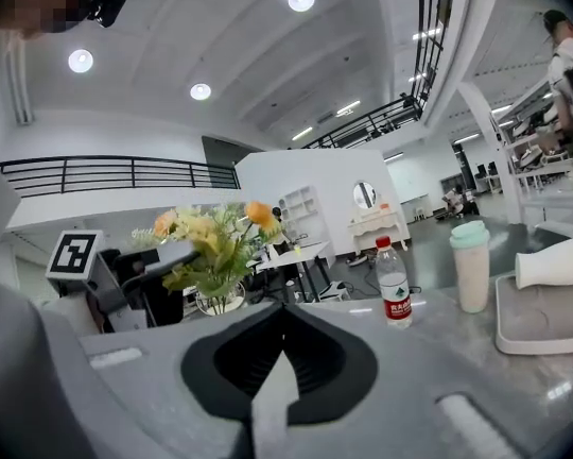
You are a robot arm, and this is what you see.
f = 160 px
How far would I have to move to get from the spot at pixel (257, 169) to the spot at pixel (194, 180) in a straight line, in feet? Round it. Use a full sentence.
As the crow flies, the spot at pixel (257, 169) to the spot at pixel (194, 180) is 6 feet.
From this vantage point, how far off is the spot at pixel (288, 83), in feet? Round it. Use a full sentence.
Measured from the camera, the spot at pixel (288, 83) is 15 feet away.
From where this photo was taken, how far away is the spot at pixel (235, 133), in feet? Round it. Use a full sentence.
Relative to the camera, the spot at pixel (235, 133) sits at a depth of 18 feet.
How much larger is the depth of the spot at pixel (257, 169) than that of the spot at pixel (337, 210), in feet? Round it. Use a full sentence.
Behind the spot at pixel (337, 210), at a greater camera distance, sits the spot at pixel (257, 169), by 3 feet.
Check which of the spot at pixel (181, 200) and the spot at pixel (382, 214) is farther from the camera. Use a full sentence.
Of the spot at pixel (181, 200) and the spot at pixel (382, 214), the one farther from the camera is the spot at pixel (181, 200).
